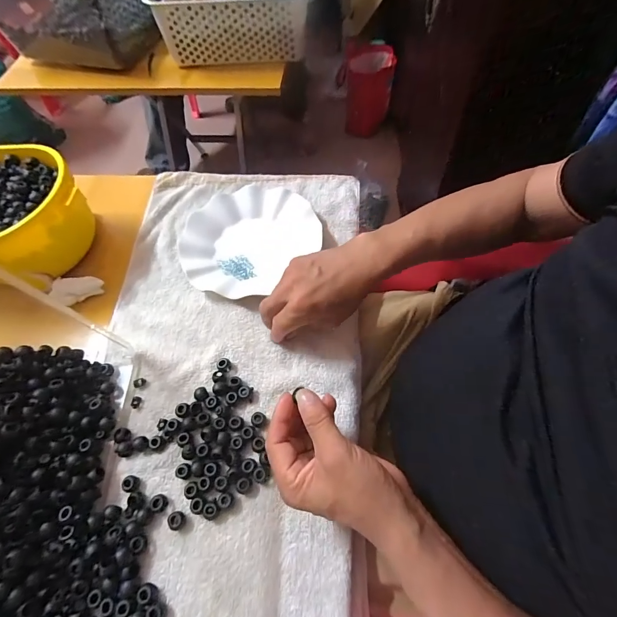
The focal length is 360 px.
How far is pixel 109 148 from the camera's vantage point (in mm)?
1584

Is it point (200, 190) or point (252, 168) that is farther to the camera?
point (252, 168)

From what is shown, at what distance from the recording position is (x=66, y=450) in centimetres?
34.1

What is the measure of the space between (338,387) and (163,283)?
267 mm

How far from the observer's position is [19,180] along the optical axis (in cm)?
45.5

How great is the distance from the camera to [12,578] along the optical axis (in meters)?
0.286

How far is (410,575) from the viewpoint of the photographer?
24.6 centimetres

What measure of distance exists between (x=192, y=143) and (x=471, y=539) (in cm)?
137.3

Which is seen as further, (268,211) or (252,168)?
(252,168)

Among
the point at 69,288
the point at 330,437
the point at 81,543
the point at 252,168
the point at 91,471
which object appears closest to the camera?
the point at 330,437

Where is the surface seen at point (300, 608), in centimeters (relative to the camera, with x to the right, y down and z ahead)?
(-0.6, 25.0, 29.2)

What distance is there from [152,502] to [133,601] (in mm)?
74

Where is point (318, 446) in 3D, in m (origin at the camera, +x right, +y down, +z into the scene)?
(0.008, 0.106, 0.270)

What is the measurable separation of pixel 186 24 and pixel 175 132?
59.9cm

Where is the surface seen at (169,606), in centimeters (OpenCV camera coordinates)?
(-11.8, 25.5, 30.1)

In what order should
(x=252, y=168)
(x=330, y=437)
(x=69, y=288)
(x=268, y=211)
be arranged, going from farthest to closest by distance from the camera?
(x=252, y=168) > (x=268, y=211) > (x=69, y=288) > (x=330, y=437)

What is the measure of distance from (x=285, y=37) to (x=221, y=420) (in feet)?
2.417

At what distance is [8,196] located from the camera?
0.449 meters

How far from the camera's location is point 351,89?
1285mm

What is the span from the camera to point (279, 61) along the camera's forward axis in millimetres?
754

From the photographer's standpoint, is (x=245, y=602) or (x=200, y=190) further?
(x=200, y=190)

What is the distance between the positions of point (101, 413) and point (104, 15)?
31.78 inches

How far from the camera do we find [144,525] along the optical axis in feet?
1.075
